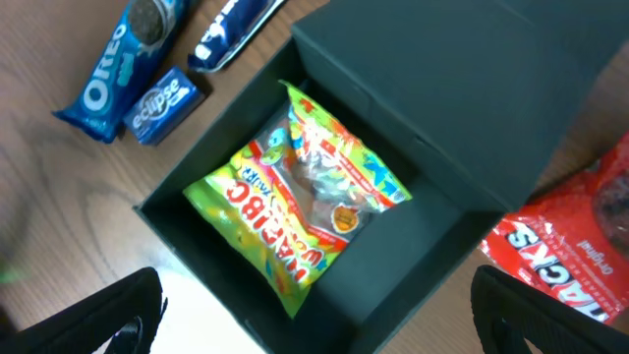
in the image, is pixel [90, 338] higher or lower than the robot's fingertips Lower
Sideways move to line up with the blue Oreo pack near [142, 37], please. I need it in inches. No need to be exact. Left 6 in
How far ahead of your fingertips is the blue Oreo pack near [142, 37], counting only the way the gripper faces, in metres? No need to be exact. Around 0.26 m
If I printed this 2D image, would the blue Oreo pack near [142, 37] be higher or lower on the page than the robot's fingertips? Higher
